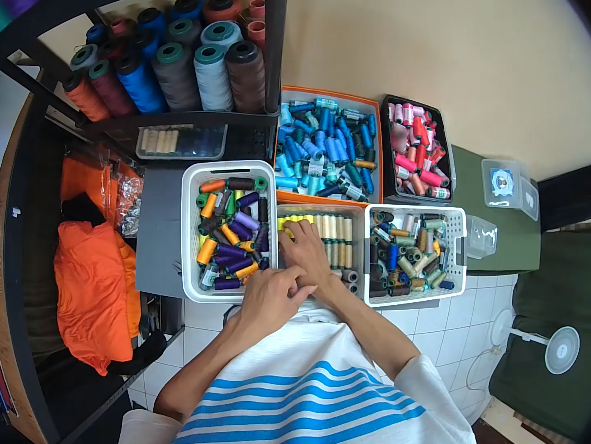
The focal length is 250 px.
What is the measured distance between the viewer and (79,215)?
0.595 metres

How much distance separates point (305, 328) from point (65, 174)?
806 mm

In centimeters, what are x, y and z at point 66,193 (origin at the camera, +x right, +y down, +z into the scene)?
(-69.7, -9.7, 53.4)

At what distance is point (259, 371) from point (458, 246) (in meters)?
0.547

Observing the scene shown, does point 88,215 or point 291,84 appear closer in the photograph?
point 291,84

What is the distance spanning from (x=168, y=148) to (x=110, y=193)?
31.1cm

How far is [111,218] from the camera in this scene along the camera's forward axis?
2.005ft

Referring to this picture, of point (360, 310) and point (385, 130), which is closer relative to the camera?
point (360, 310)

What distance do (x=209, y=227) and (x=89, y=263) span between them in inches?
17.58

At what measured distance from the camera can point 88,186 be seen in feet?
1.759

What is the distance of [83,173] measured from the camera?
0.527m

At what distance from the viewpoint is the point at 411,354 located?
0.373m

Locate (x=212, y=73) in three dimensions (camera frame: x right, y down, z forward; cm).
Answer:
(-8.3, -16.1, 22.5)

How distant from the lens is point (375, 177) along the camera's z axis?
1.817 ft

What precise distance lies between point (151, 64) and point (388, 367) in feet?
1.901

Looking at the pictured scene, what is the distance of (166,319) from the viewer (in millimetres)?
1170

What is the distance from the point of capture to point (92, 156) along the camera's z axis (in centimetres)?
55.3

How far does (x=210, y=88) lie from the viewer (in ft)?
0.829

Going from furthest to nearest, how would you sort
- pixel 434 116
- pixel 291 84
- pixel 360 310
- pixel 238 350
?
pixel 434 116 → pixel 291 84 → pixel 360 310 → pixel 238 350

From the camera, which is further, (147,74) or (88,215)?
(88,215)

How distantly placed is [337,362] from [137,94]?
1.530ft

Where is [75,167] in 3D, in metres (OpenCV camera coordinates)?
(-0.646, -0.174, 0.525)

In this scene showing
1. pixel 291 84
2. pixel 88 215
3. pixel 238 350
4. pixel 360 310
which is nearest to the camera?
pixel 238 350
